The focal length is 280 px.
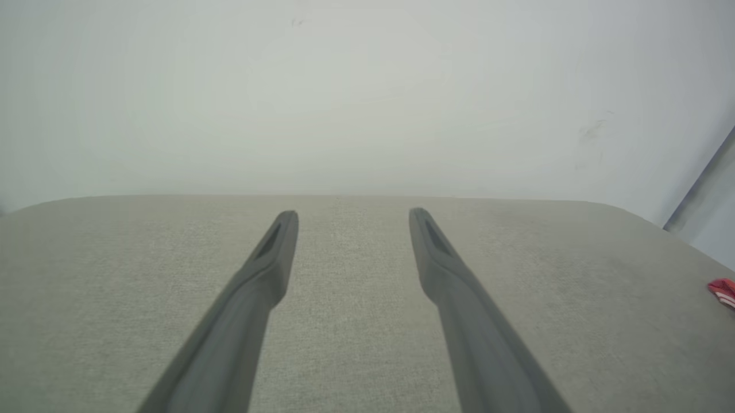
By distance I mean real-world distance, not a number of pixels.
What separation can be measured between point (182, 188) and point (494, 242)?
62.2 cm

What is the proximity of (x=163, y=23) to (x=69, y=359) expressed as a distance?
1.685ft

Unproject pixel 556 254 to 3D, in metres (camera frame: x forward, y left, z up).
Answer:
(0.372, -0.256, -0.081)

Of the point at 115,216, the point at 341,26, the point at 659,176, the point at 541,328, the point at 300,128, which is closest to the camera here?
the point at 541,328

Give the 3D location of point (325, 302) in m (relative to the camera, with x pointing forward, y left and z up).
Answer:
(0.265, 0.038, -0.102)

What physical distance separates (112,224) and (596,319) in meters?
0.567

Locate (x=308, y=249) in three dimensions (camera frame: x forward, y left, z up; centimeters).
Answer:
(33.1, 6.8, -6.5)

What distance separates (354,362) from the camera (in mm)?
218

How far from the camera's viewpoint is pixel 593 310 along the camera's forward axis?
289 mm

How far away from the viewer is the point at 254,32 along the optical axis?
0.492 m

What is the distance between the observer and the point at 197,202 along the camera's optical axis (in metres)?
0.417

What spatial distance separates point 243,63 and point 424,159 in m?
0.419

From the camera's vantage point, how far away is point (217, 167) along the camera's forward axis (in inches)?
23.44

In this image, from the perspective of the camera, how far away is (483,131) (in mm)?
650

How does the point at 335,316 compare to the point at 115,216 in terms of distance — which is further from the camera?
the point at 115,216

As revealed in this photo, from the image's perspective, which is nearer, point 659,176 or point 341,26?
point 341,26

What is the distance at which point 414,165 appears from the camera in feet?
2.173

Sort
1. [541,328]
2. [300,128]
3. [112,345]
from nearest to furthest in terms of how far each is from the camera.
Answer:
[112,345] → [541,328] → [300,128]

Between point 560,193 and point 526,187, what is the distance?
0.119m

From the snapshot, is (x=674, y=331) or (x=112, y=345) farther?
(x=674, y=331)

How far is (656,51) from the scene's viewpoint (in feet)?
2.058

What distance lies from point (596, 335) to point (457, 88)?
19.42 inches

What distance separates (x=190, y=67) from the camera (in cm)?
50.2
